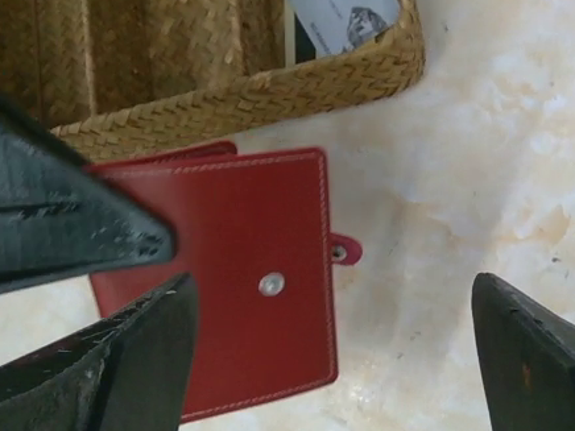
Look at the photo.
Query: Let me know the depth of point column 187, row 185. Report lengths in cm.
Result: Roughly 20.7 cm.
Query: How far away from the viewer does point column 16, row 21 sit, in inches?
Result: Roughly 15.0 in.
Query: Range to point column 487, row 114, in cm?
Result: Roughly 30.0 cm.
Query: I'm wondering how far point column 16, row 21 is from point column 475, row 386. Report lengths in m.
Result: Roughly 0.357 m.
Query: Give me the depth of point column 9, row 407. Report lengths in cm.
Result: Roughly 7.0 cm.
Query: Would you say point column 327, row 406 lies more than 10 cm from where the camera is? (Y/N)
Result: Y.
